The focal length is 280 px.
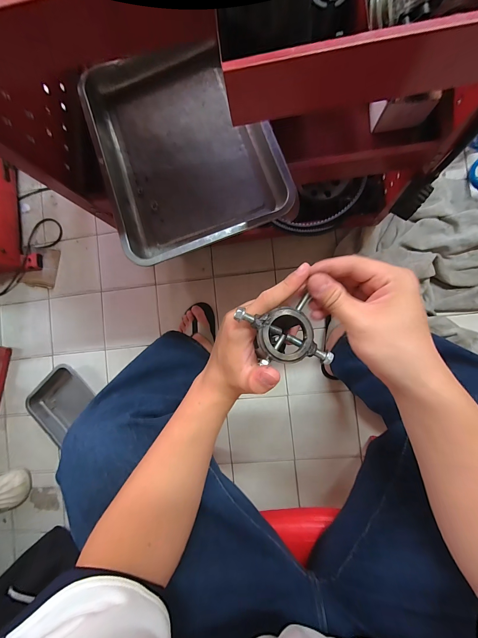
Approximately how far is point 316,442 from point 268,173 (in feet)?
2.450

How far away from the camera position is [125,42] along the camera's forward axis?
1.879 ft

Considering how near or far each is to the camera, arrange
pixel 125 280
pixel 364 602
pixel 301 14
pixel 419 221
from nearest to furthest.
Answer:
pixel 301 14
pixel 364 602
pixel 419 221
pixel 125 280

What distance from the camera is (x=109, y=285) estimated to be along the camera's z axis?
944mm

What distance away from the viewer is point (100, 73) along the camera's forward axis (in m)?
0.486

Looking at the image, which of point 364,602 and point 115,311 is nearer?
point 364,602

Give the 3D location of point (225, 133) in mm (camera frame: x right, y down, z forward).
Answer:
(-24, -332, 494)

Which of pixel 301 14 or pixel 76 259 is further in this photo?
pixel 76 259

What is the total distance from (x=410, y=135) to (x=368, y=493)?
593 mm

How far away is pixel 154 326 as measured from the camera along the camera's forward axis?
92.0cm

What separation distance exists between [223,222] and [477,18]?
1.172ft

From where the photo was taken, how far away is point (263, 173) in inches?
18.65

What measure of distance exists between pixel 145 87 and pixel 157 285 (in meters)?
0.524

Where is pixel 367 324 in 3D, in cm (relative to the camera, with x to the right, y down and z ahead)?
(10.8, 0.5, 23.3)

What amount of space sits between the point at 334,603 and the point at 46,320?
3.448 feet

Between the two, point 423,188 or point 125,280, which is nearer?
point 423,188

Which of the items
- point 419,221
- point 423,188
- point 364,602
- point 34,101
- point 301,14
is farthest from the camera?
point 419,221

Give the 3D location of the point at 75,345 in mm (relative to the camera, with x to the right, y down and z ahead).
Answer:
(-562, 92, 946)

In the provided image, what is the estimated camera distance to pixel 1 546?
3.009ft

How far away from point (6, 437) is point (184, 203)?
3.434 feet

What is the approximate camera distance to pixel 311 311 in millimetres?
265

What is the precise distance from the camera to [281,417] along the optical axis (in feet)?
2.812

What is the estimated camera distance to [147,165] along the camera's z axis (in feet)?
1.652
